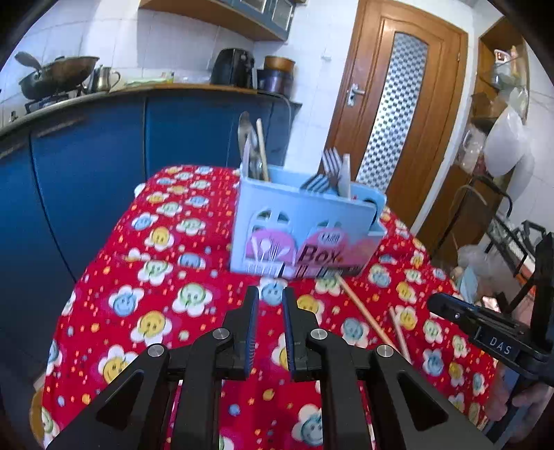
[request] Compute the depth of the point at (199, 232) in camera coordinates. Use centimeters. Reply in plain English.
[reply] The point at (199, 232) has a depth from the camera of 28.6 cm.
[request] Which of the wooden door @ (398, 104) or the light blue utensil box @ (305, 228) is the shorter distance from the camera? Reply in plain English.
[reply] Of the wooden door @ (398, 104) and the light blue utensil box @ (305, 228), nearest the camera position is the light blue utensil box.
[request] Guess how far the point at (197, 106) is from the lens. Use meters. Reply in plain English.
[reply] The distance from the camera to the point at (197, 106) is 0.665 m.
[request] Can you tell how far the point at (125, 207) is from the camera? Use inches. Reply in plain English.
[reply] From the viewpoint of this photo, the point at (125, 207) is 23.5 in away.
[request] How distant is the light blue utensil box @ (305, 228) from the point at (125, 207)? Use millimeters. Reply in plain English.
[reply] The real-world distance between the point at (125, 207) and the light blue utensil box @ (305, 228) is approximately 660 mm.
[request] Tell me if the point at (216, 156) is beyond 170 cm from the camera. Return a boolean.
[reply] false
